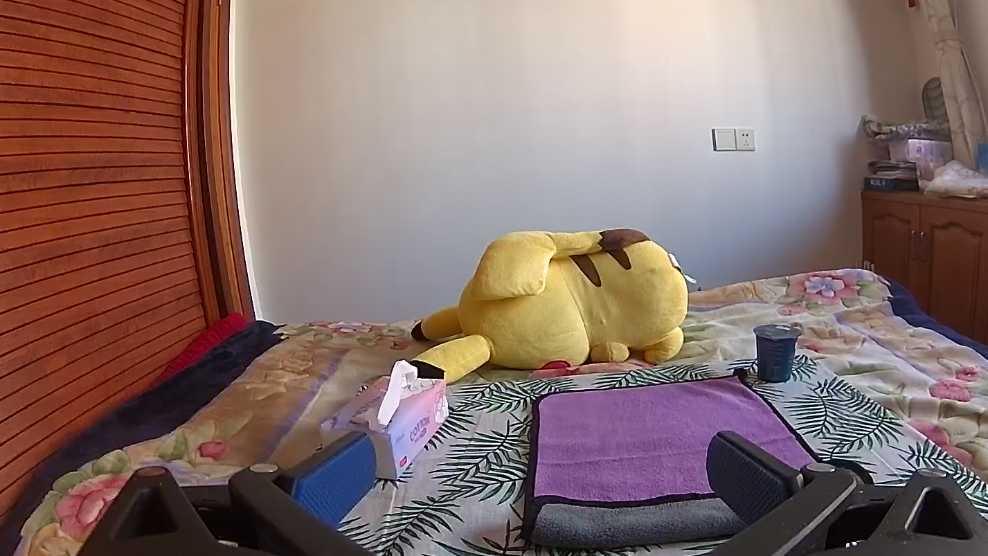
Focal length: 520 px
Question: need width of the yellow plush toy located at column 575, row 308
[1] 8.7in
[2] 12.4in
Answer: [1]

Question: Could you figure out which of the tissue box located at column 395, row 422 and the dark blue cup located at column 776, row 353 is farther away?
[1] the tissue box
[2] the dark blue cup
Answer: [2]

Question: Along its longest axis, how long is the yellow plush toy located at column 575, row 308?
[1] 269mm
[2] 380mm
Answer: [2]

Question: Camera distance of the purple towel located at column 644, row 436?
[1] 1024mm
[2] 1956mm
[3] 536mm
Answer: [3]

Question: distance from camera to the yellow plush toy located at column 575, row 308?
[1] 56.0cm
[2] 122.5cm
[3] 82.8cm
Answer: [3]

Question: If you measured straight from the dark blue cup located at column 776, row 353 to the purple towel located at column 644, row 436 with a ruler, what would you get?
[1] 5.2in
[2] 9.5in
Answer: [2]

